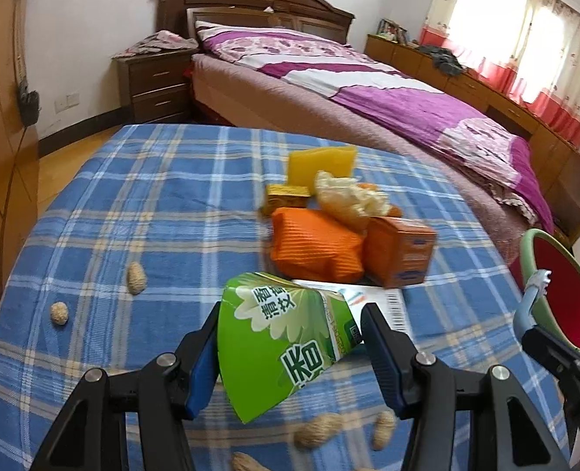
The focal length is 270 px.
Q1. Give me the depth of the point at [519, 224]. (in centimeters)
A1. 56.3 centimeters

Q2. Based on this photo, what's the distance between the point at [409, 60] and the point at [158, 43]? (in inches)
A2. 106.6 inches

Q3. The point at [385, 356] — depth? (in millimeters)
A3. 82 millimeters

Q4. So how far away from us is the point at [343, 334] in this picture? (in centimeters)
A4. 10.5 centimeters

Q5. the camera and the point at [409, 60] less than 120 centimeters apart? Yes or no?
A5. No

